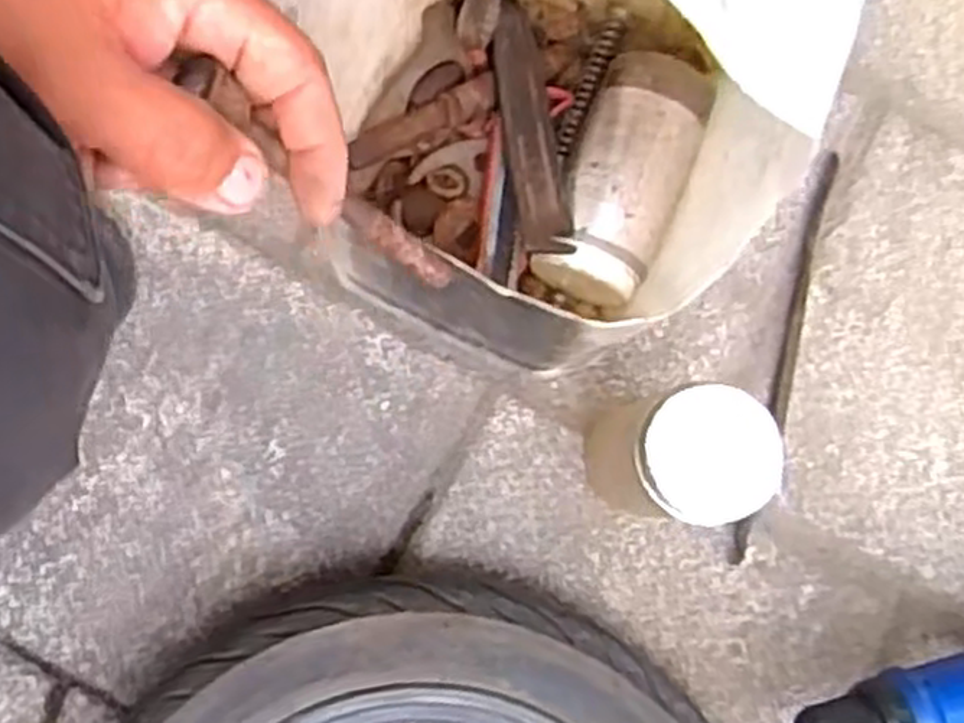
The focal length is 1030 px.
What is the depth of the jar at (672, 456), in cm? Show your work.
Edge pixels: (583, 455), (784, 455)
Actual size ≈ 9.6 cm
Apparent size = 784 − 583 = 201 px
Distance = focal length × actual size ÷ apparent size = 1030 × 9.6 ÷ 201 = 49.2 cm
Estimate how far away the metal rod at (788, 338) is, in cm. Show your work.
Edge pixels: (833, 150), (739, 563)
Actual size ≈ 23.2 cm
Apparent size = √((833 − 739)² + (563 − 150)²) = 424 px
Distance = focal length × actual size ÷ apparent size = 1030 × 23.2 ÷ 424 = 56.4 cm
